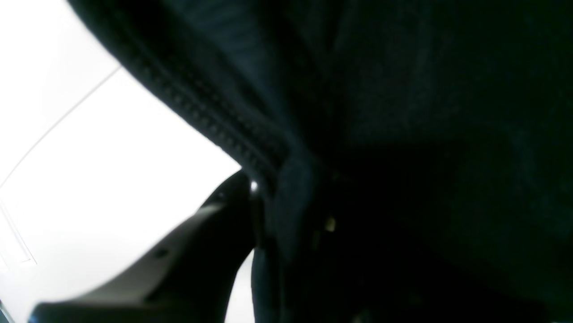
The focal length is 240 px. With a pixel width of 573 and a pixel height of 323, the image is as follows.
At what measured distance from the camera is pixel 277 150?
9.3 centimetres

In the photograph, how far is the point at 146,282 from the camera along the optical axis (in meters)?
0.05

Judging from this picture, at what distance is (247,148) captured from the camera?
0.304 feet

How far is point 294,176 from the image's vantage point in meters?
0.09

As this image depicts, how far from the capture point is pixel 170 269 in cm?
5.4
